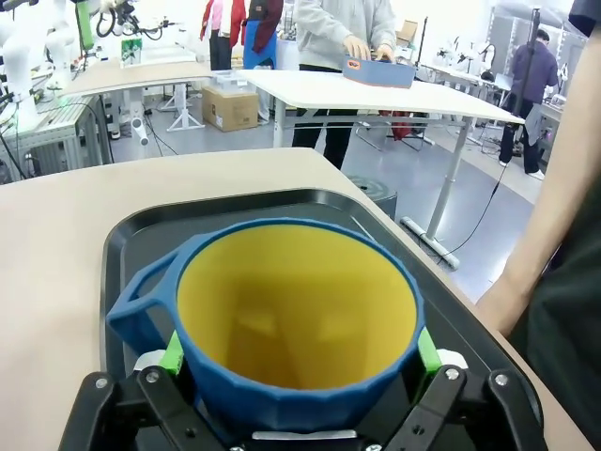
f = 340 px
1. How much distance separates the camera from the dark blue mug at pixel [295, 318]?
~14.9 cm
2. Let me know the depth of the spot at pixel [134, 122].
~110.5 cm
3. Work out how far the spot at pixel [386, 261] is from the camera's viewpoint.
~11.8 cm
4. What's the depth of the spot at pixel [53, 160] in this frame?
~147.0 cm
5. 30 cm — is the spot at pixel [279, 359] closer than that to the camera?
yes
6. Can you tell if the spot at pixel [242, 323] is more than 6.9 cm away from the camera?
yes
7. checking depth order, the spot at pixel [38, 240] or the spot at pixel [25, 288] nearer the camera?
the spot at pixel [25, 288]
